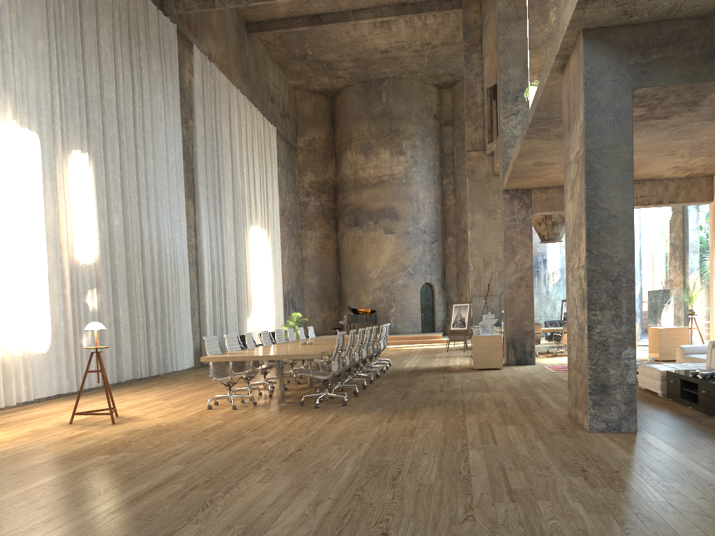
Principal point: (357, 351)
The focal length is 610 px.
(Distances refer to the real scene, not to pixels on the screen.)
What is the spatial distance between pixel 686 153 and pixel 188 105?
12142 millimetres

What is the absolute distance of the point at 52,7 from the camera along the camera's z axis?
10.5 metres

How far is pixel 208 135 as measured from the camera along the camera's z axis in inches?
676

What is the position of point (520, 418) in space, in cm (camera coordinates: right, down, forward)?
(185, 76, 695)

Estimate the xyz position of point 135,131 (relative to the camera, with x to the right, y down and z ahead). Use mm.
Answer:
(-4803, -4755, 13295)

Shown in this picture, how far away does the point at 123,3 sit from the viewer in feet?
42.5

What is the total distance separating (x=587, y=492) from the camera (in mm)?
4076

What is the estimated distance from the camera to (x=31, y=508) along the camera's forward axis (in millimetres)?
4201

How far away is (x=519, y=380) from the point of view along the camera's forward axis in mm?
10759

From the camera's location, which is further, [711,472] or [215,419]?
[215,419]

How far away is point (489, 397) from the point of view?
8730 mm

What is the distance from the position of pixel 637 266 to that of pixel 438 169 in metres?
10.1

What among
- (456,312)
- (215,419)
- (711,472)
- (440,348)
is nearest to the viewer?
(711,472)

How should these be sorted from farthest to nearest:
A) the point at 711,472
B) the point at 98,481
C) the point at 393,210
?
the point at 393,210 > the point at 98,481 > the point at 711,472

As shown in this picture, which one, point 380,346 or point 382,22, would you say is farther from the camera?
point 382,22

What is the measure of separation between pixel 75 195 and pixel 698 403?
10.5m

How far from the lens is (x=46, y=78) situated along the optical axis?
1038cm

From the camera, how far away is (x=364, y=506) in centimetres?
396

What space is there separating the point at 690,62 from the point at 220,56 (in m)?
16.3

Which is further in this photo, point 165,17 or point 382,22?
point 382,22

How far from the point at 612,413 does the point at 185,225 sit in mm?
12456

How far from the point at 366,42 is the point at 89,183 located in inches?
611

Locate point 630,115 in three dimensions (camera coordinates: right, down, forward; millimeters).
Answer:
(2576, -2219, 5781)
